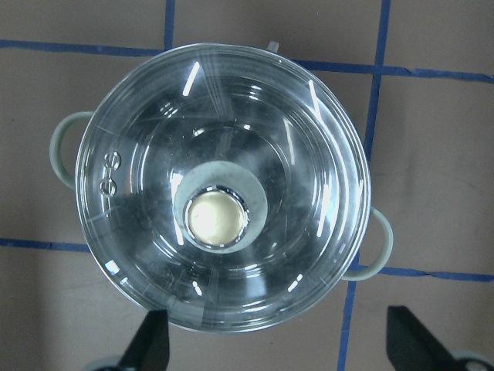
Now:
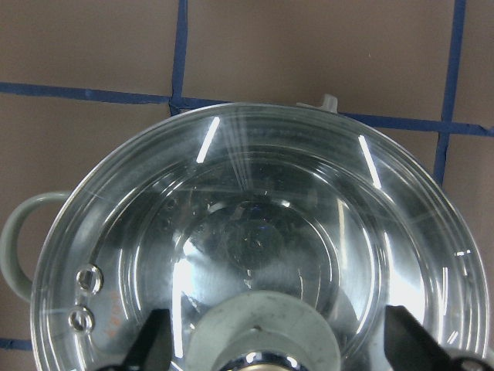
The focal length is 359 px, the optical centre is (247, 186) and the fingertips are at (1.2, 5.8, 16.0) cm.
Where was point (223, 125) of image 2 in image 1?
[200, 59]
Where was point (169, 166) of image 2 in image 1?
[160, 92]
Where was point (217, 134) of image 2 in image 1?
[195, 66]
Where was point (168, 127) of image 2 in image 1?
[158, 60]
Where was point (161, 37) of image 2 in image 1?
[155, 3]
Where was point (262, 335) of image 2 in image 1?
[217, 181]
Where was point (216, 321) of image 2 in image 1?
[190, 178]
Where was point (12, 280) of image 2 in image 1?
[59, 172]
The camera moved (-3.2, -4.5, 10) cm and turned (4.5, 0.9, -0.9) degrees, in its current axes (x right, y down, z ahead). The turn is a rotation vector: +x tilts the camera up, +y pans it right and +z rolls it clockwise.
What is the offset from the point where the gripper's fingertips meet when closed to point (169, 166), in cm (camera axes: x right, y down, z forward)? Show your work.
Match in image 1: (160, 92)
Lens distortion: small
Without the rotation = (160, 92) rotated by (-4.5, -0.9, 0.9) degrees = (157, 120)
Disparity in y = 120 - 166 = -46 px
Pixels from centre = 120 - 186 = -66 px
Depth = (focal length · move down - pixels from centre · move ahead) / disparity = (359 · (-4.5) - (-66) · 10) / (-46) = (-1615.5 - (-660)) / (-46) = -955.5 / (-46) = 20.8 cm
Right of the camera = (x - centre x) · depth / focal length = (169 - 247) · 20.8 / 359 = -4.5 cm
Down from the camera = (y - centre y) · depth / focal length = (166 - 186) · 20.8 / 359 = -1.2 cm
From the fingertips = (right, down, depth) - fingertips = (-4.5, -1.2, 20.8) - (1.2, 5.8, 16.0) = (-5.7, -7.0, 4.8) cm
Would the fingertips close on that exact spot? no
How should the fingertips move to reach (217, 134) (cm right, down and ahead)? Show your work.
Match in image 1: (195, 66)
Lens distortion: small
Without the rotation = (195, 66) rotated by (-4.5, -0.9, 0.9) degrees = (192, 96)
Disparity in y = 96 - 134 = -38 px
Pixels from centre = 96 - 186 = -90 px
Depth = (focal length · move down - pixels from centre · move ahead) / disparity = (359 · (-4.5) - (-90) · 10) / (-38) = (-1615.5 - (-900)) / (-38) = -715.5 / (-38) = 18.8 cm
Right of the camera = (x - centre x) · depth / focal length = (217 - 247) · 18.8 / 359 = -1.6 cm
Down from the camera = (y - centre y) · depth / focal length = (134 - 186) · 18.8 / 359 = -2.7 cm
From the fingertips = (right, down, depth) - fingertips = (-1.6, -2.7, 18.8) - (1.2, 5.8, 16.0) = (-2.8, -8.5, 2.8) cm
Would the fingertips close on that exact spot? no
